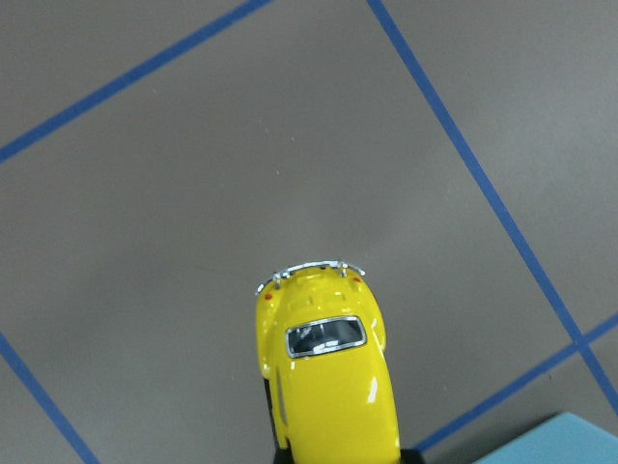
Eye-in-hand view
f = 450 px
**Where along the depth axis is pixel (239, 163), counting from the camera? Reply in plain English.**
The camera is 35.4 centimeters from pixel (239, 163).

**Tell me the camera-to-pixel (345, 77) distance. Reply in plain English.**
I'd estimate 35.5 centimeters.

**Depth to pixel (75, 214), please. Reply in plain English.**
The depth is 34.7 centimeters.

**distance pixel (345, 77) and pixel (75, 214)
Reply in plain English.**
It's about 23.7 centimeters.

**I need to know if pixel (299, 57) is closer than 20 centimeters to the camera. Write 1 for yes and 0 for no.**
0

